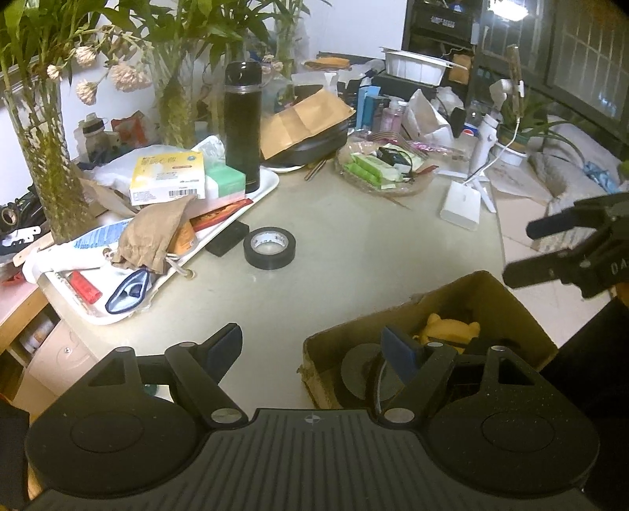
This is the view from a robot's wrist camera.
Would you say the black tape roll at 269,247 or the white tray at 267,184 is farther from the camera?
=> the white tray
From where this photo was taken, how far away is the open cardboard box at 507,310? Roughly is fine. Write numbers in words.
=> twenty-seven centimetres
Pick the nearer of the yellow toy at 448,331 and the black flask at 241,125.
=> the yellow toy
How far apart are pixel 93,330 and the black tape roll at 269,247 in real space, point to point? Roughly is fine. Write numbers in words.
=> twenty-eight centimetres
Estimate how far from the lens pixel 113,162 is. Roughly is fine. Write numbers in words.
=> forty-one centimetres
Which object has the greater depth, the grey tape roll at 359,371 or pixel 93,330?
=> pixel 93,330
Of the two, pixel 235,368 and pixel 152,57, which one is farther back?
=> pixel 152,57
